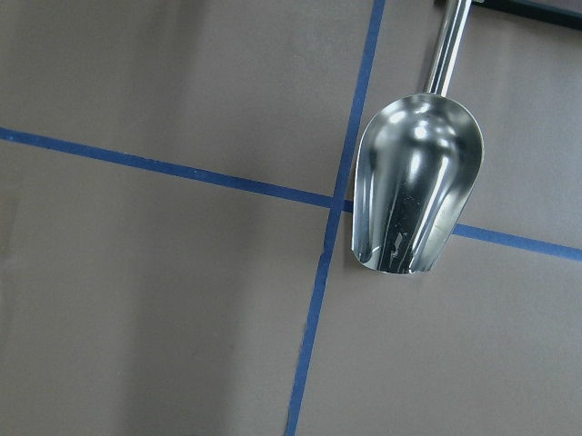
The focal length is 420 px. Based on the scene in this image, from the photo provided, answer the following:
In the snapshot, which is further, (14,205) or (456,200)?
(14,205)

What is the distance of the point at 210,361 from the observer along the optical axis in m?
0.358

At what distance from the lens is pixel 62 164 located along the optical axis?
362 millimetres

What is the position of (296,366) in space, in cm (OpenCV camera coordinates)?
(0.4, 12.8, 35.9)

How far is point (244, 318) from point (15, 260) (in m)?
0.202

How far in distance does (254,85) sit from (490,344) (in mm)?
306

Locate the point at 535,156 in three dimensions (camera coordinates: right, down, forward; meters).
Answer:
(0.215, -0.053, 0.372)

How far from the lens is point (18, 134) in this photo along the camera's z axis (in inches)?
14.29

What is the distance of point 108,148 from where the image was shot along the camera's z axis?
1.195 ft

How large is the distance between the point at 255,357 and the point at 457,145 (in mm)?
240

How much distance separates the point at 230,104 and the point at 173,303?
179 mm

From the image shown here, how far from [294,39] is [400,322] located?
265mm

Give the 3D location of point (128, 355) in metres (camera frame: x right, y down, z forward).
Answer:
(-0.139, 0.118, 0.356)

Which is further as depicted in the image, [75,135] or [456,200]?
[75,135]

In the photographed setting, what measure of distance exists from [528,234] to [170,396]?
0.340 m

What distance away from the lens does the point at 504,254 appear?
367 mm

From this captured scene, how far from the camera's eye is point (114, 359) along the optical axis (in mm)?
356

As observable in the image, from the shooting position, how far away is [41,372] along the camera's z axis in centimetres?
35.4

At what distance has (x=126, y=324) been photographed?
0.357 meters

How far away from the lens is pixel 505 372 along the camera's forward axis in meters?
0.363

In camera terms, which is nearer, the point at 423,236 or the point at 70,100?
the point at 423,236
